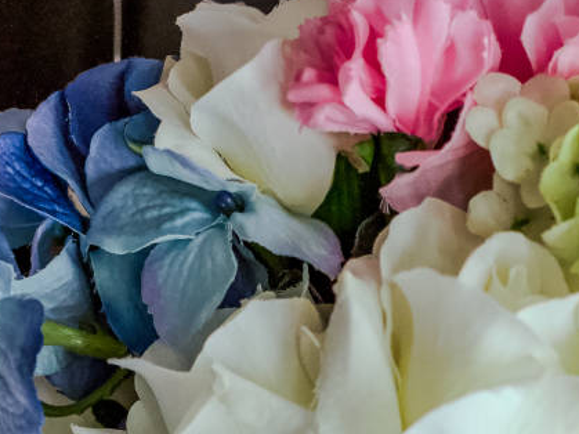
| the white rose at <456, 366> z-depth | 325 mm. |
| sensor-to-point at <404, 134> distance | 368 mm. |
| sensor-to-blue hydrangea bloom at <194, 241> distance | 387 mm. |
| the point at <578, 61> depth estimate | 348 mm. |
